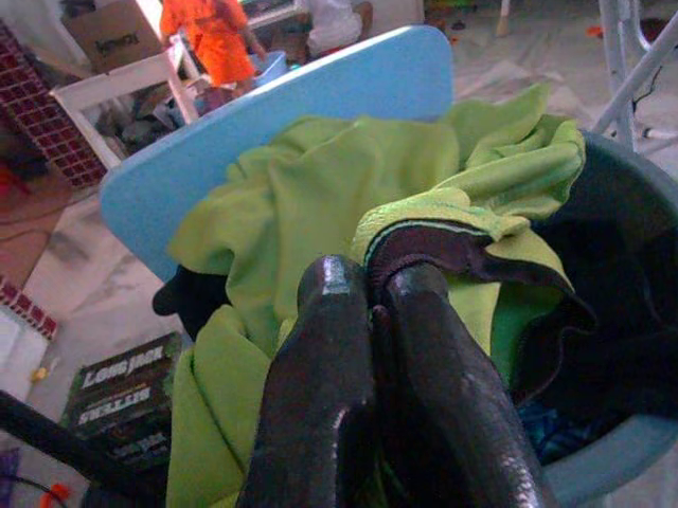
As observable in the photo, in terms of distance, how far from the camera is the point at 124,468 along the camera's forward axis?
0.764 meters

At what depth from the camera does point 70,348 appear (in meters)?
1.117

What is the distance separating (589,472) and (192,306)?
8.68 inches

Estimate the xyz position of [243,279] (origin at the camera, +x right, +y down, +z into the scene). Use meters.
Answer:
(-0.058, 0.015, 0.251)

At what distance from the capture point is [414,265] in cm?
8.6

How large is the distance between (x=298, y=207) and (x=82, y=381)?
79.5cm

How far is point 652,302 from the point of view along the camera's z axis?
197 millimetres

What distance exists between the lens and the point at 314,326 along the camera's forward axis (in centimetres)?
6.7

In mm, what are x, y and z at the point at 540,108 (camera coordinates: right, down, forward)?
(145, -106, 311)

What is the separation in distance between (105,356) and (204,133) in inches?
36.02

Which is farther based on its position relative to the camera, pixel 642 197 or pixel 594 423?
pixel 642 197

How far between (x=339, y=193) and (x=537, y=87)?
0.176 metres

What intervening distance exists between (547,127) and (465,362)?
0.942ft

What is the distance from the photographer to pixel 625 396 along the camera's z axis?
0.585ft

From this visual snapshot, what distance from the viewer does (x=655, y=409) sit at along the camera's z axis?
0.167 m

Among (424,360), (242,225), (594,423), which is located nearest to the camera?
(424,360)

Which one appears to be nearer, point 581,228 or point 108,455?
point 581,228

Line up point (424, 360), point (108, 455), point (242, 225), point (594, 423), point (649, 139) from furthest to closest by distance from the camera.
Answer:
1. point (649, 139)
2. point (108, 455)
3. point (242, 225)
4. point (594, 423)
5. point (424, 360)

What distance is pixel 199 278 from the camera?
28.0 cm

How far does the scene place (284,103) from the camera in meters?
0.394

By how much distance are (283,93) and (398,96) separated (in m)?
0.120

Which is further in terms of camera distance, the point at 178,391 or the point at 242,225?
the point at 242,225

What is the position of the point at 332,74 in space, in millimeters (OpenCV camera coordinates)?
(-9, -169, 404)
